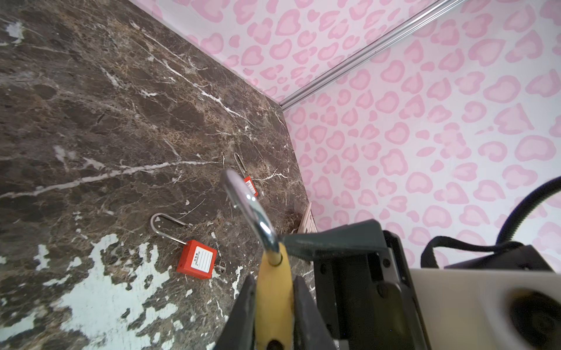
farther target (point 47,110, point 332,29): point 332,29
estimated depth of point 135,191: 10.0 in
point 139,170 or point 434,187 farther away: point 434,187
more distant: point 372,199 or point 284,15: point 372,199
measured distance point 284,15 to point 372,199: 24.1 in
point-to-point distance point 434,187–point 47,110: 34.2 in
